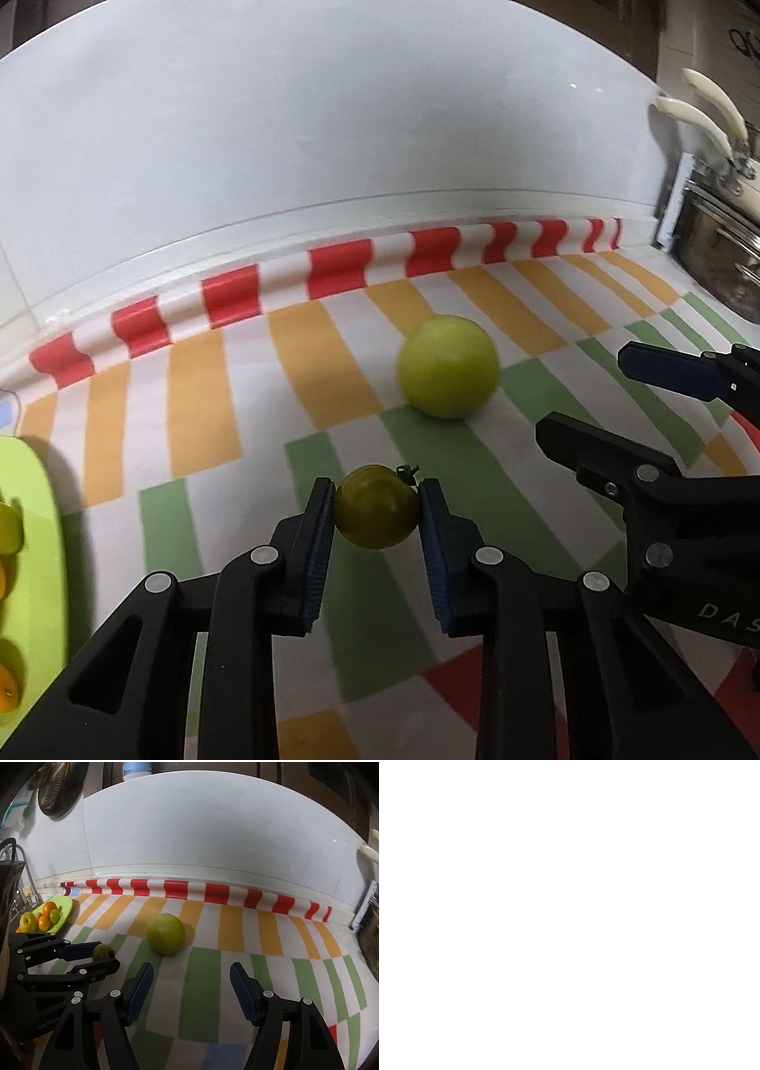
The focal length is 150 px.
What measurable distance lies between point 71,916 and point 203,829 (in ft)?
1.01

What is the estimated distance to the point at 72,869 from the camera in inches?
11.24

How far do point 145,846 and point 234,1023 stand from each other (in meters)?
0.30

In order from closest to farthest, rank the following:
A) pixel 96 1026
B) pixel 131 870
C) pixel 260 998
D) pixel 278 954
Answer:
pixel 260 998
pixel 96 1026
pixel 278 954
pixel 131 870

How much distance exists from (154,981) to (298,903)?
0.28 meters

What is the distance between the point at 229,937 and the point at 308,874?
8.57 inches

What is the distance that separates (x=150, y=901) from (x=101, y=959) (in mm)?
163

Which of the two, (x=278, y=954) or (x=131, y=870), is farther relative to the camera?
(x=131, y=870)

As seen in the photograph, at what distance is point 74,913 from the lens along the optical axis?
0.790 ft

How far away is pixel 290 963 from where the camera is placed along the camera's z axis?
0.17 m

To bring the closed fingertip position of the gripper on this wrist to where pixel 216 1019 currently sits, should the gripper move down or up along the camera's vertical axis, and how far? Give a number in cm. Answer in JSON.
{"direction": "down", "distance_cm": 5.6}

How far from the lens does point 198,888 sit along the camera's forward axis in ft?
0.82

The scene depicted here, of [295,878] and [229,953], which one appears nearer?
[229,953]

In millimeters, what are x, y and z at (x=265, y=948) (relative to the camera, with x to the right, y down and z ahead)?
(106, 34, 189)

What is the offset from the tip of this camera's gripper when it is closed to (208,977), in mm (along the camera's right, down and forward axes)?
(18, 22, 29)

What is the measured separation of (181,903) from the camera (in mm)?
265

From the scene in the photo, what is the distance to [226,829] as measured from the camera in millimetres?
199

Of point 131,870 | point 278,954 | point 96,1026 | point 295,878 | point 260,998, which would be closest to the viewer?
point 260,998

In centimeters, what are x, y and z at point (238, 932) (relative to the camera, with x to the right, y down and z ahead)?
(7.1, 1.1, 21.4)

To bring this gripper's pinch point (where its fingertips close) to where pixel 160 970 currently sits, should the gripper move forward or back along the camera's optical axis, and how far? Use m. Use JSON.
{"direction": "forward", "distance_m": 0.033}

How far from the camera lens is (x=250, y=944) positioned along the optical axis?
0.20 meters

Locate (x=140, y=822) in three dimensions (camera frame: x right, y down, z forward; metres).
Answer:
(-0.094, -0.187, 0.207)

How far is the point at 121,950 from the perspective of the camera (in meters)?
0.18

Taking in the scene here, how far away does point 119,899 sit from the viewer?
0.913 feet

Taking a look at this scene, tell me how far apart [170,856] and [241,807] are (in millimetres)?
157

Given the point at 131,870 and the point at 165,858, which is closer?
the point at 165,858

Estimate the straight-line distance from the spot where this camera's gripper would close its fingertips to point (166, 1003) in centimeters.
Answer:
5.1
